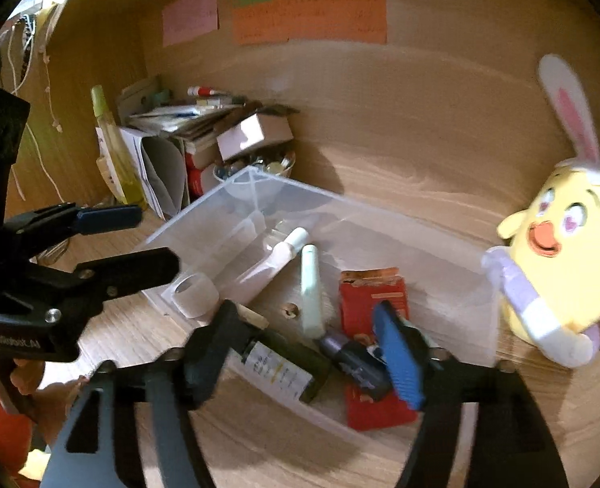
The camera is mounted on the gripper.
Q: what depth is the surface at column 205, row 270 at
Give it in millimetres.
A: Its depth is about 238 millimetres.
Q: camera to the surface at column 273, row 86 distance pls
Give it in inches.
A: It's about 11 inches away.
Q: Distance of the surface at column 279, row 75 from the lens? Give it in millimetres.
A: The surface at column 279, row 75 sits about 269 millimetres away.
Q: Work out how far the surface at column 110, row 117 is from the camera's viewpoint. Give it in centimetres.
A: About 24 centimetres from the camera.
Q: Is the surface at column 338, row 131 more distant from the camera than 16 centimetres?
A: Yes.
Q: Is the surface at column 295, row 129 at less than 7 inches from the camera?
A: No.
